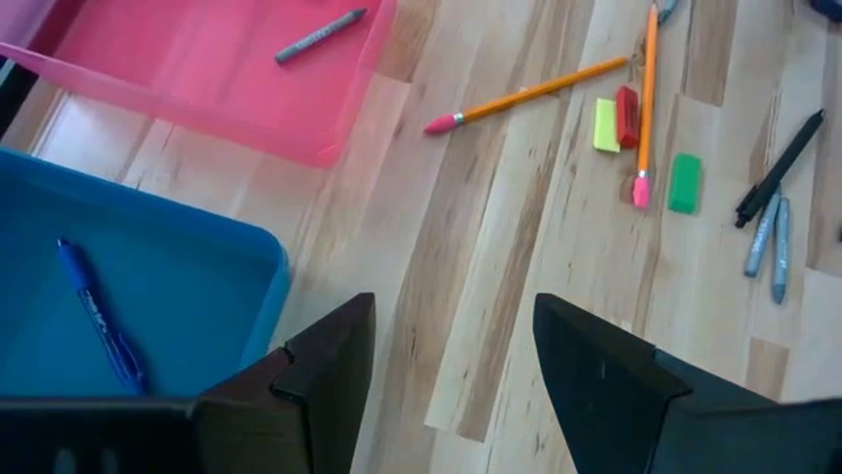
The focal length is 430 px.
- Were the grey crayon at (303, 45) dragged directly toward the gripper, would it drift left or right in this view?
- right
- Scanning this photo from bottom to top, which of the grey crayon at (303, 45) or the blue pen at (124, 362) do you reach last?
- the grey crayon
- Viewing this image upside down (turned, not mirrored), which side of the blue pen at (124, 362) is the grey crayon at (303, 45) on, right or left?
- left
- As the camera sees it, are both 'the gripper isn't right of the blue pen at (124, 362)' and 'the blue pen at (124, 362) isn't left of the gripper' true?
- no
